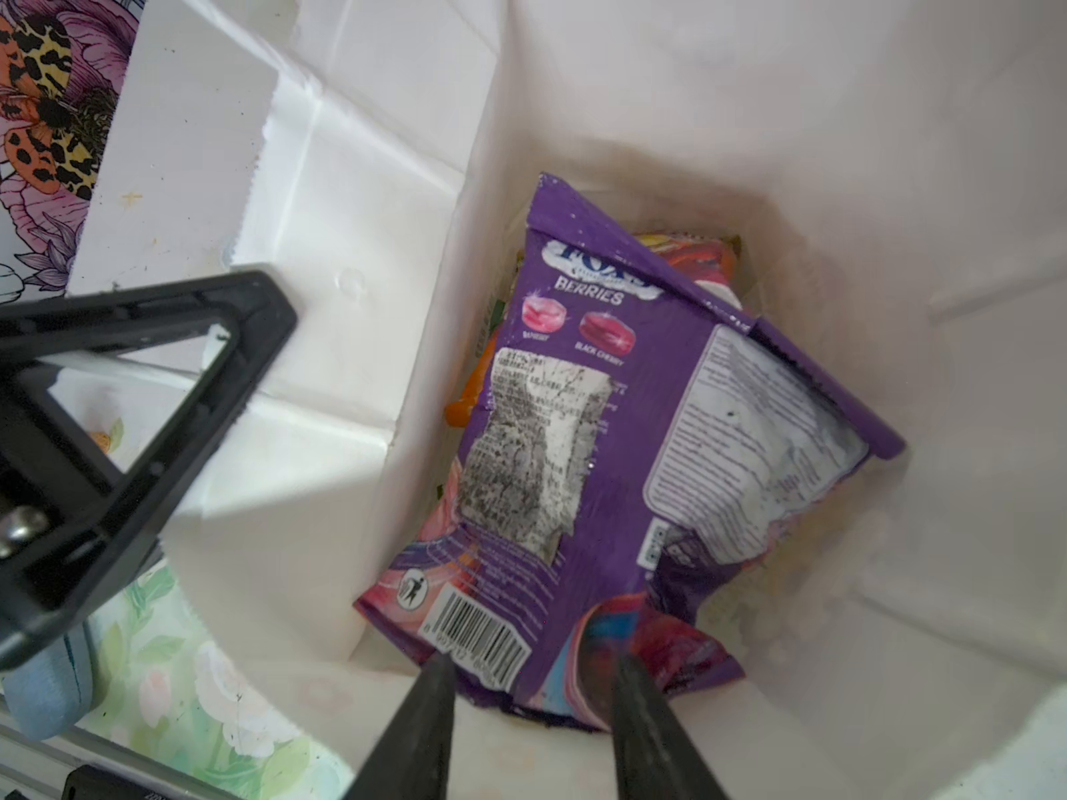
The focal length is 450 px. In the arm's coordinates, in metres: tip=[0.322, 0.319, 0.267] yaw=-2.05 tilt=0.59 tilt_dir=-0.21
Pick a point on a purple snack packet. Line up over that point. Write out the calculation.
Purple snack packet: pixel (661, 431)
Where the gripper would land: (545, 630)
Error right in the picture ≈ 0.034 m
Error up in the picture ≈ 0.052 m
Picture right, in the arm's axes = (cos(yaw), sin(yaw)) = (cos(-2.05), sin(-2.05)) = (-0.461, -0.887)
Picture up, in the arm's axes = (-sin(yaw), cos(yaw)) = (0.887, -0.461)
Move = error right · picture right + error up · picture up = 0.034 · (-0.461, -0.887) + 0.052 · (0.887, -0.461) = (0.030, -0.054) m
Goal = tip + move = (0.322, 0.319) + (0.030, -0.054) = (0.352, 0.265) m
Distance to move = √(0.030² + (-0.054)²) = 0.062 m
Lined up before the move (within 0.02 m)? 0.062 ≥ 0.02, so no
